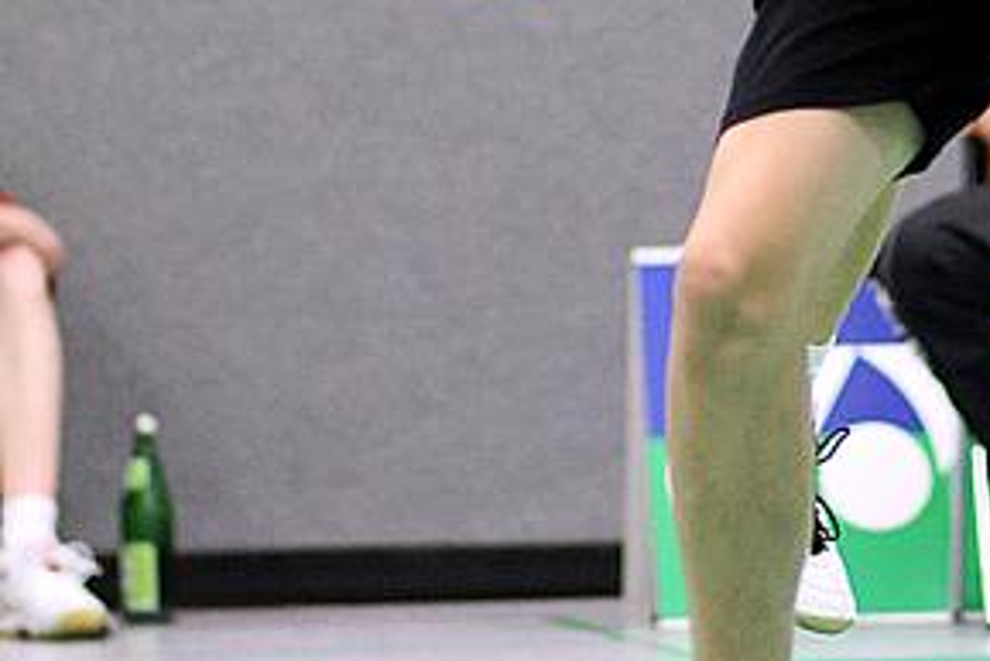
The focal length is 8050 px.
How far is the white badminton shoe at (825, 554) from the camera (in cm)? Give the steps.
Edges: (826, 430), (826, 635)
Physical span across the line of sight ≈ 26.9 cm
Apparent span = 635 − 430 = 205 px
Distance = focal length × physical span / apparent span = 8050 × 26.9 / 205 = 1056.3 cm
